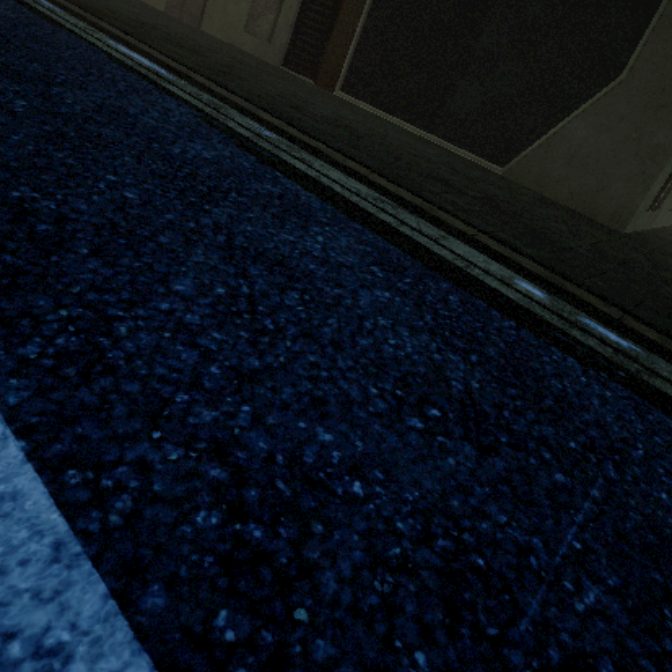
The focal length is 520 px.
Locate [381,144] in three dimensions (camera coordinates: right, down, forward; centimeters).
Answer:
(61, -257, 664)

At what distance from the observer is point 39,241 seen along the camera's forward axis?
71.4 inches

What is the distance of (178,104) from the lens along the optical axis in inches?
175

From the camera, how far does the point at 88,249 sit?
189 centimetres

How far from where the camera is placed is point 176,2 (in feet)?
42.1

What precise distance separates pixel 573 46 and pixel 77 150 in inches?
316

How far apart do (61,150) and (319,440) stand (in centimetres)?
213

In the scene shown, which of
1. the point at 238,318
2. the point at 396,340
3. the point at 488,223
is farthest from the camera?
the point at 488,223

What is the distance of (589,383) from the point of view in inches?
101

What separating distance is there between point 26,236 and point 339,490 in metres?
1.39

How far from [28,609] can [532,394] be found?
1.88 metres

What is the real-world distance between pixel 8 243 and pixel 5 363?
2.09 feet

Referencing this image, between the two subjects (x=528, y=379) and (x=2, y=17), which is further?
(x=2, y=17)

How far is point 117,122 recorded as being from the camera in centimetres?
333

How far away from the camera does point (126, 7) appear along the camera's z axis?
1034 cm

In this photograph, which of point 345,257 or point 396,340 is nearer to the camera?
point 396,340

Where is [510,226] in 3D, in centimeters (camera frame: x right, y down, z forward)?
(170, -108, 495)

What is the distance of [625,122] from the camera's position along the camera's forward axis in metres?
7.46

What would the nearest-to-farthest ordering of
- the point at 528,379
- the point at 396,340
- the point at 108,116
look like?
the point at 396,340 → the point at 528,379 → the point at 108,116

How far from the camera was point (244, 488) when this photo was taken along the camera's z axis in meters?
1.28

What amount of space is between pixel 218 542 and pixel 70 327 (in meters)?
0.78

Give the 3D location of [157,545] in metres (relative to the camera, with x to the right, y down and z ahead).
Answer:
(-0.35, 0.40, 1.08)
